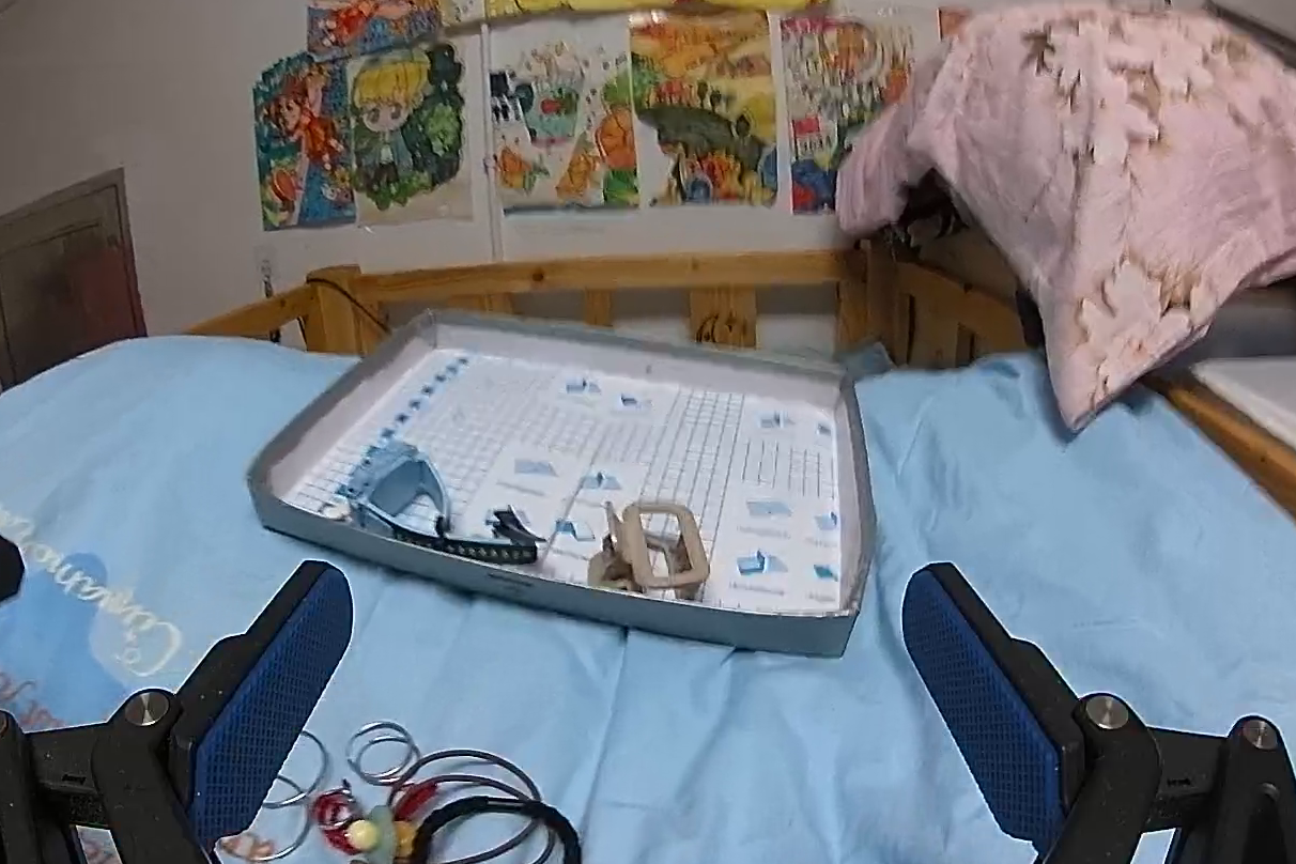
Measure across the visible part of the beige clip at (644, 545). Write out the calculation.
Real size: about 5.0 cm
Endpoints: (604, 540), (706, 554)
Apparent size = sqrt((706 - 604)^2 + (554 - 540)^2) = 103 px
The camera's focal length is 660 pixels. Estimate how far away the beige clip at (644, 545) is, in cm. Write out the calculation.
Depth = focal length * real size / apparent size = 660 * 5.0 / 103 = 32.0 cm
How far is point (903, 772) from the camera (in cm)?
19.1
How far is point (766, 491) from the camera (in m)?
0.393
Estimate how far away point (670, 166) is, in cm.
115.2
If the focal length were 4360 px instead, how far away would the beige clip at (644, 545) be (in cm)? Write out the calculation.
Depth = focal length * real size / apparent size = 4360 * 5.0 / 103 = 211.7 cm
